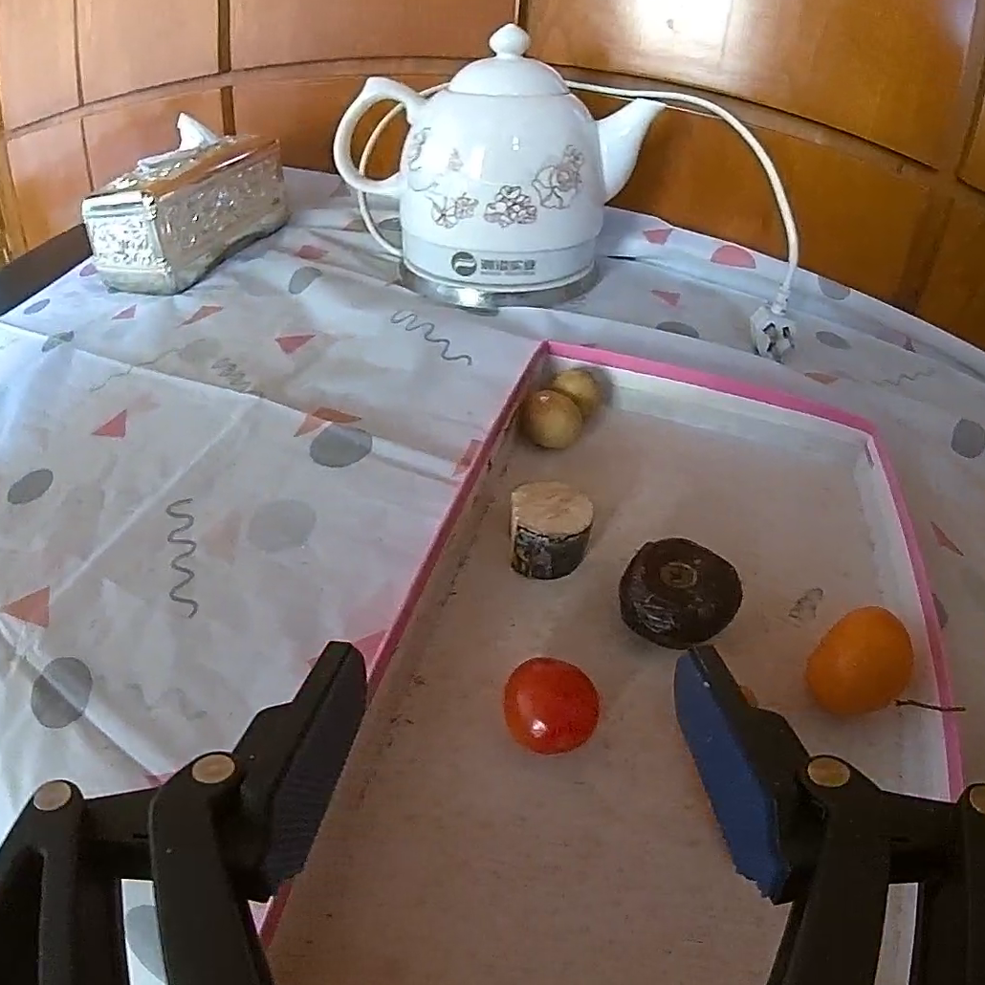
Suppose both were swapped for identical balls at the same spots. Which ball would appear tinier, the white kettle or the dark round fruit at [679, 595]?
the white kettle
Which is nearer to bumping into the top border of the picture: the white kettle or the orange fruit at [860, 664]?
the white kettle
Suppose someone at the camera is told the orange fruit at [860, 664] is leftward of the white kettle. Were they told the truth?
no
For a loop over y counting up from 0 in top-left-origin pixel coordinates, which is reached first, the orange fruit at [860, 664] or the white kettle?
the white kettle
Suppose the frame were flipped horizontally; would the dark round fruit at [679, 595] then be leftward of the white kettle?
yes
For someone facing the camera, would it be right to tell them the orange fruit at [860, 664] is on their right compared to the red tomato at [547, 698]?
no
